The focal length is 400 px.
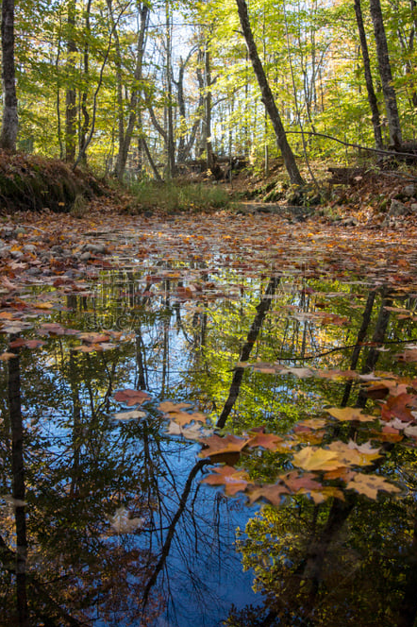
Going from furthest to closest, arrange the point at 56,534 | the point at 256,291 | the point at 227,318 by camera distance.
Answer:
the point at 256,291
the point at 227,318
the point at 56,534

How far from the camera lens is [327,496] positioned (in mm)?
925

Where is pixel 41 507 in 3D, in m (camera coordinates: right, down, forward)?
(-0.36, 0.42, 0.89)

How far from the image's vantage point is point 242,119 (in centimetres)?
1817

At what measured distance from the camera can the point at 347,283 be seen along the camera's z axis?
3432mm

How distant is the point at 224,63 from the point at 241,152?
37.8 ft

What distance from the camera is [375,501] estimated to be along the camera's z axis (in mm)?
928

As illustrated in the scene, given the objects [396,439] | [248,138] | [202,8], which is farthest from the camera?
[248,138]

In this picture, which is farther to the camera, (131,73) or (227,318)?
(131,73)

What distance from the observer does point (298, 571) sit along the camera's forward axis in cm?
75

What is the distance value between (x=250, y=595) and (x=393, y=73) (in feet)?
58.3

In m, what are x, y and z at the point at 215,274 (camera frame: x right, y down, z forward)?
(0.07, -0.38, 3.91)

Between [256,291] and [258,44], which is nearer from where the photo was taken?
[256,291]

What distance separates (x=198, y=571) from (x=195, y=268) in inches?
140

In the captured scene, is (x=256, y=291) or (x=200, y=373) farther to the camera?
(x=256, y=291)

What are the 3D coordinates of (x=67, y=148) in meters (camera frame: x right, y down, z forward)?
(-4.67, -5.46, 13.06)

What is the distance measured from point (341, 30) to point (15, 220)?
17.6 m

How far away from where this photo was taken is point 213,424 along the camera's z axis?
4.08 ft

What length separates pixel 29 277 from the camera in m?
3.43

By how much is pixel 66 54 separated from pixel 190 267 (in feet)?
35.1

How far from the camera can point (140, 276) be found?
3724 millimetres

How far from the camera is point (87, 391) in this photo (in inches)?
56.7

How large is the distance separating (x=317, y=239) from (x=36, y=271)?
15.1 feet
